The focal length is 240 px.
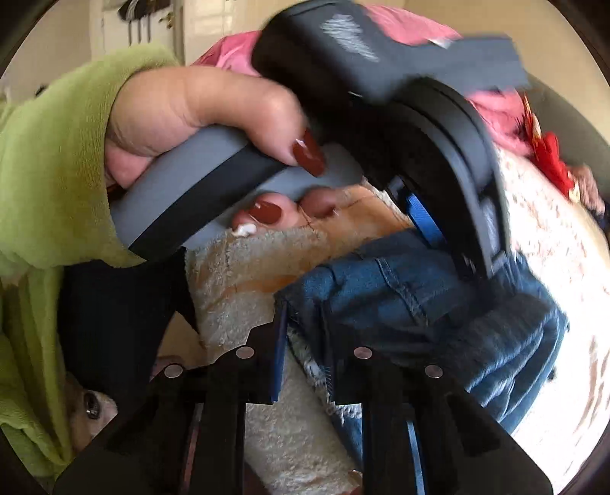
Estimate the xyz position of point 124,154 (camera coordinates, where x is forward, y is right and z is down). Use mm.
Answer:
(65, -69, -37)

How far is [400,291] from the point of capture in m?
0.130

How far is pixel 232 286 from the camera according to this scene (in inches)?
6.95

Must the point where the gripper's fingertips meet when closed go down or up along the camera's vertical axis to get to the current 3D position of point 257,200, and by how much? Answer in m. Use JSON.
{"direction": "up", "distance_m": 0.055}

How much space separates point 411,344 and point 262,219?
0.099 meters

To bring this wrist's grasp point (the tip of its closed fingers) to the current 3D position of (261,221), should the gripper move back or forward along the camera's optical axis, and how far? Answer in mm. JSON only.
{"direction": "back", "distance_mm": 40}

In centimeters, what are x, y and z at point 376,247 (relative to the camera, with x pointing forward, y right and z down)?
(15.8, 5.2, -0.2)

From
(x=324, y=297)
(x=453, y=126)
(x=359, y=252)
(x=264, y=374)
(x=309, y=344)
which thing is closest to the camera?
(x=453, y=126)

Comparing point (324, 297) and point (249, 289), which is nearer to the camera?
point (324, 297)

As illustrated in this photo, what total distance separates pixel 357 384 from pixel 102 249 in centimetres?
12.2

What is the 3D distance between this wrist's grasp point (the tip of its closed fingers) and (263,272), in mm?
57

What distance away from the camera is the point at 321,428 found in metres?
0.112

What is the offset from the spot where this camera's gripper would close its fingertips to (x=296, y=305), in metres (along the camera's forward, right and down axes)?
(0.001, -0.005, -0.005)

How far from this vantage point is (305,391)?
0.416 ft

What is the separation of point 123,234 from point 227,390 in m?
0.075

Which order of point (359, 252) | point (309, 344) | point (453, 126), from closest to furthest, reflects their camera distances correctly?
point (453, 126) → point (309, 344) → point (359, 252)

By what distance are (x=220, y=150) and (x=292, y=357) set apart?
0.121 m

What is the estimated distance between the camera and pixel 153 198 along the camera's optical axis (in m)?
0.072

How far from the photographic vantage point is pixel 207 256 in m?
0.200

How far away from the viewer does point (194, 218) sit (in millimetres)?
82

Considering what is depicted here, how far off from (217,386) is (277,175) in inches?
2.93

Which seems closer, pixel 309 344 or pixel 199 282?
pixel 309 344

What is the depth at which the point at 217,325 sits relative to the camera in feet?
0.561

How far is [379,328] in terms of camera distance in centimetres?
12.0

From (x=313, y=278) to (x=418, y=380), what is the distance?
0.088 metres

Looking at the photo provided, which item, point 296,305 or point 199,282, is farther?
point 199,282

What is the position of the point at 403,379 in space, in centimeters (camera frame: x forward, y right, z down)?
(6.9, 3.6, 4.6)
